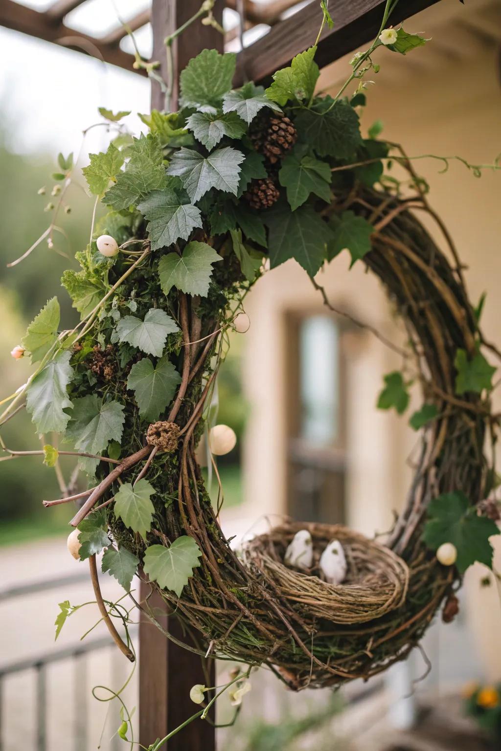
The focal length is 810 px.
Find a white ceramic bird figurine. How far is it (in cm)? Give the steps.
Position in the image: (333, 563)
Edge pixels: (332, 540), (334, 584)
Span in the image = sqrt((334 - 332)^2 + (584 - 540)^2) = 44 px
Physical span ≈ 4.7 cm
Distance = focal length * physical span / span in the image = 810 * 4.7 / 44 = 86.5 cm
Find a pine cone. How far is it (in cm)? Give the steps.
Position in the image: (273, 136)
Edge pixels: (267, 159), (279, 114)
Span in the image = sqrt((279 - 267)^2 + (159 - 114)^2) = 47 px
Physical span ≈ 4.3 cm
Distance = focal length * physical span / span in the image = 810 * 4.3 / 47 = 74.1 cm
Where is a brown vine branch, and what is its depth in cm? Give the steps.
Position in the image: (106, 613)
Edge pixels: (88, 559), (130, 661)
Span in the image = sqrt((130 - 88)^2 + (661 - 559)^2) = 110 px
Physical span ≈ 9.4 cm
Distance = focal length * physical span / span in the image = 810 * 9.4 / 110 = 69.2 cm
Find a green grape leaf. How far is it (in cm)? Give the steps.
Position in the image: (50, 394)
Edge pixels: (43, 431), (59, 351)
Span in the image = sqrt((59 - 43)^2 + (431 - 351)^2) = 82 px
Physical span ≈ 7.0 cm
Distance = focal length * physical span / span in the image = 810 * 7.0 / 82 = 69.1 cm
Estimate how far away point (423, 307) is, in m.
0.931
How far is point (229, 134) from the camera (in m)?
0.709
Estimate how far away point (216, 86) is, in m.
0.746
